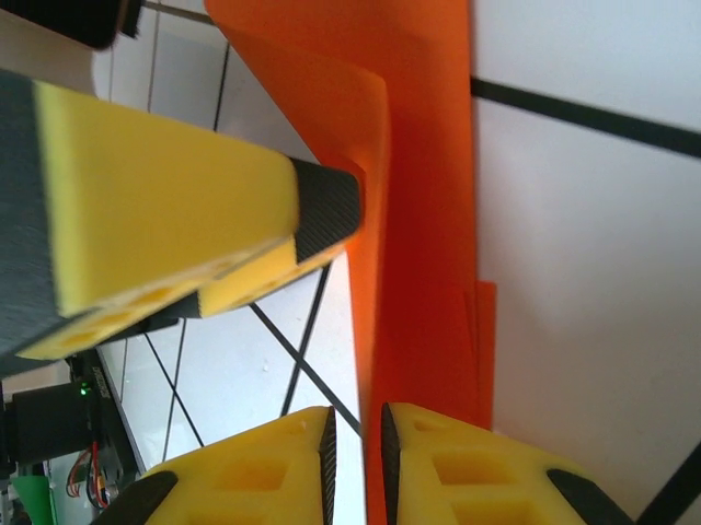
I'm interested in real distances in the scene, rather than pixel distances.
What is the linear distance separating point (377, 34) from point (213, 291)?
8.6 cm

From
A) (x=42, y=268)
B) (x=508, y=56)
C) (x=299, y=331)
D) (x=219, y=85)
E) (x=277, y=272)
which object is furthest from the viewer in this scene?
(x=219, y=85)

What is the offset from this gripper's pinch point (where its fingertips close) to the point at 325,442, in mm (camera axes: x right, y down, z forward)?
(-6, -3, -15)

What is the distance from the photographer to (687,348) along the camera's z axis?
0.070 meters

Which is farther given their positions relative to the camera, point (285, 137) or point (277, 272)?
point (285, 137)

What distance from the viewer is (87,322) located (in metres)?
0.071

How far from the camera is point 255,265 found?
12.2cm

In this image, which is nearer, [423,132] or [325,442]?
[325,442]

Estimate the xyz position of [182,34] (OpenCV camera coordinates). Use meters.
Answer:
(-0.087, -0.120, 0.221)

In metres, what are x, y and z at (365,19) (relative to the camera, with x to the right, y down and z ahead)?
(0.004, -0.067, 0.116)

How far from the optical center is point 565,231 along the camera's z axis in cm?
8.3

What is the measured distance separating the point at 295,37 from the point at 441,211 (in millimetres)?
75

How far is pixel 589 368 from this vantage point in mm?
81

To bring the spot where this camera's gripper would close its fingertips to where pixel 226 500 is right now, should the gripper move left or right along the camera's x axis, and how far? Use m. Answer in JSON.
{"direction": "left", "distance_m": 0.019}

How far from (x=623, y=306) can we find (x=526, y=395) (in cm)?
2.7

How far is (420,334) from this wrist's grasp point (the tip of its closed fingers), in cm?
2.8

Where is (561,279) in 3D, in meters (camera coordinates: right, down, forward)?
(0.042, 0.002, 0.085)

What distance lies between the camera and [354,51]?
0.390 feet

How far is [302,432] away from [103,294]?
0.040 m

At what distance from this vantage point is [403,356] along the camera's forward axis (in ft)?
0.367

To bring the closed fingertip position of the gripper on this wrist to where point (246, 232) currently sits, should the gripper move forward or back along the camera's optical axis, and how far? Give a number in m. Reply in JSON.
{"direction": "back", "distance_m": 0.020}

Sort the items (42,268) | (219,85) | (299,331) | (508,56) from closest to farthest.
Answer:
(42,268)
(508,56)
(299,331)
(219,85)

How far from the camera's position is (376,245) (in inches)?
4.47

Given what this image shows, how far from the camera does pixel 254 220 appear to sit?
7.4 centimetres

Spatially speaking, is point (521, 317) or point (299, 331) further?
point (299, 331)

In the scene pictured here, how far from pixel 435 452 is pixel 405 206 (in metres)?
0.062
